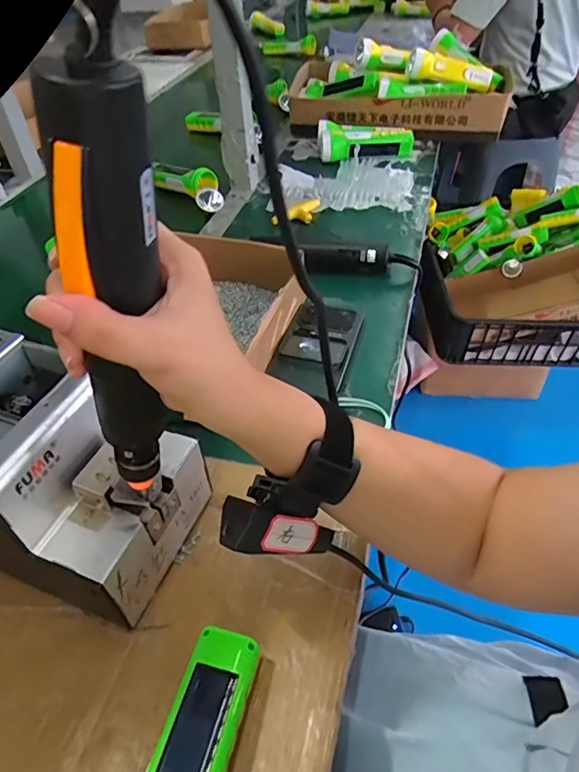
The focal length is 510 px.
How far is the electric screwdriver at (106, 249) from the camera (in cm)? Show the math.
Edge pixels: (82, 60), (149, 482)
Physical span across the line of sight ≈ 20.5 cm
Span in the image = sqrt((149 - 82)^2 + (482 - 60)^2) = 427 px
Depth = focal length * physical span / span in the image = 510 * 20.5 / 427 = 24.5 cm
